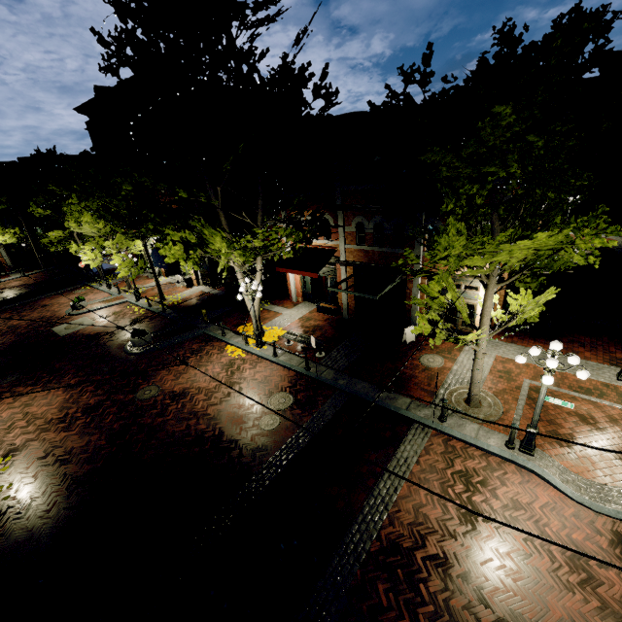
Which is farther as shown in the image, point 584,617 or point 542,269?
point 542,269

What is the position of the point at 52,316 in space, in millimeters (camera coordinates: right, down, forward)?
(-18824, 390, 22688)

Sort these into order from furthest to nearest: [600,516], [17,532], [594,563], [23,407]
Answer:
[23,407] → [17,532] → [600,516] → [594,563]

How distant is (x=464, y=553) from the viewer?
278 inches

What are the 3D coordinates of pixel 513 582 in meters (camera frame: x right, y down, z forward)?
(4.24, 5.68, 6.51)

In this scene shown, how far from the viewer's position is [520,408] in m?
10.5

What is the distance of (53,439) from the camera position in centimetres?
1147

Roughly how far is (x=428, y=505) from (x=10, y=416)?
53.4ft

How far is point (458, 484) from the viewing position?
8.50 meters

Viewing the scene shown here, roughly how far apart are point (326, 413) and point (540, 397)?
653 cm

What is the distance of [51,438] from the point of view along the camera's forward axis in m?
11.5

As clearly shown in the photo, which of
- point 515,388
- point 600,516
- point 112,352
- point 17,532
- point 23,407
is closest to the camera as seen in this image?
point 600,516

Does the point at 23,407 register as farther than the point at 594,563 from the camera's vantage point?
Yes

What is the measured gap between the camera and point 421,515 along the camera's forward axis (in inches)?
310

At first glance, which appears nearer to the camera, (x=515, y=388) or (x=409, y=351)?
(x=515, y=388)

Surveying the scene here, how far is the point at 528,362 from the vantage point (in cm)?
1273

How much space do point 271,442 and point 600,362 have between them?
43.0ft

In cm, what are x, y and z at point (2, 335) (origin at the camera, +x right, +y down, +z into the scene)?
(-2023, 162, 2039)

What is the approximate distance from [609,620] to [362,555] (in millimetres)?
4664

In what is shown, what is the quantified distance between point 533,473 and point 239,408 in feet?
31.4

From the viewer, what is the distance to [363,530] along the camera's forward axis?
7691mm

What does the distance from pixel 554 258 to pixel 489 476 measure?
19.8 ft

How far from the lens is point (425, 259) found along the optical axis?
44.7 ft
